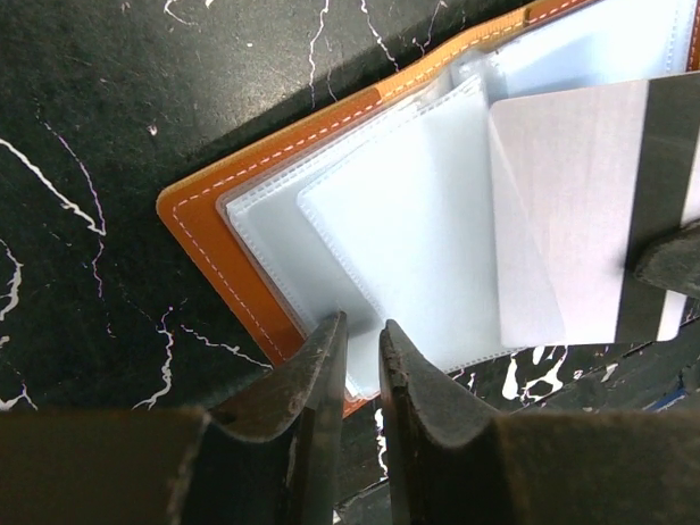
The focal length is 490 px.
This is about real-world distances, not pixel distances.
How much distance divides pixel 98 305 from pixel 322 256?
5.7 centimetres

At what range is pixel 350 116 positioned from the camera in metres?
0.119

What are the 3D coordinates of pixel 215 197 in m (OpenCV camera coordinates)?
(-0.032, -0.015, 0.117)

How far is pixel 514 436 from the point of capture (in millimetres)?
32

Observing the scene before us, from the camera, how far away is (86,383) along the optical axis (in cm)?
13.0

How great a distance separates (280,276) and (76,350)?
54mm

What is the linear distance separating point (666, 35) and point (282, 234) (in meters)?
0.114

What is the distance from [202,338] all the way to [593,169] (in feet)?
0.373

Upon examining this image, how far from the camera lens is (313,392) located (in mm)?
88

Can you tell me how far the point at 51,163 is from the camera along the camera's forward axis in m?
0.104

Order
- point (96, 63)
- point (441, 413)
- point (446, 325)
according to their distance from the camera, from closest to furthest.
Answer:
1. point (441, 413)
2. point (96, 63)
3. point (446, 325)

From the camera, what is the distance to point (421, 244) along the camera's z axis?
0.141m

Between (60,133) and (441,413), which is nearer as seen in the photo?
(441,413)

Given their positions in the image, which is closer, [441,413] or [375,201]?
[441,413]

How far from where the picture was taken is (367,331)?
15.5 cm

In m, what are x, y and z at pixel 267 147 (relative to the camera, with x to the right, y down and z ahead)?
(-0.019, -0.027, 0.117)

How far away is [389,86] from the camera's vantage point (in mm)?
119

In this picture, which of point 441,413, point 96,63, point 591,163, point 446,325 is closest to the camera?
point 441,413

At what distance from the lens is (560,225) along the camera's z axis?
0.439 feet

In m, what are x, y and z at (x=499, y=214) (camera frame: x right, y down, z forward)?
(0.042, -0.014, 0.137)

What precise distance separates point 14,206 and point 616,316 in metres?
0.160

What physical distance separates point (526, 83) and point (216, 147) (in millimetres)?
78
